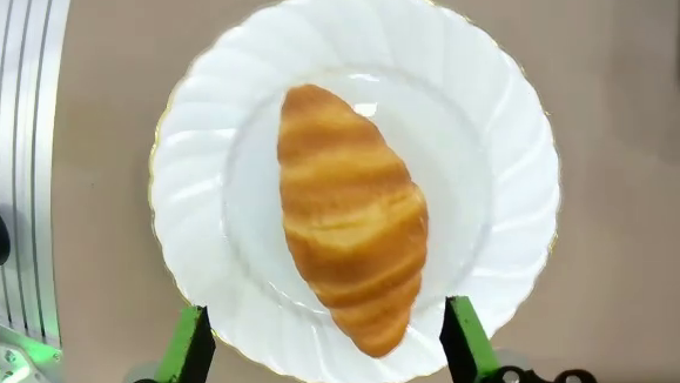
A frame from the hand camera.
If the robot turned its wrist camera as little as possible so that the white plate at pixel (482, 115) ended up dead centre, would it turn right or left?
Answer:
Right
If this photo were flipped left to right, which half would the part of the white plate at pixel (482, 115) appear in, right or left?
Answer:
Left
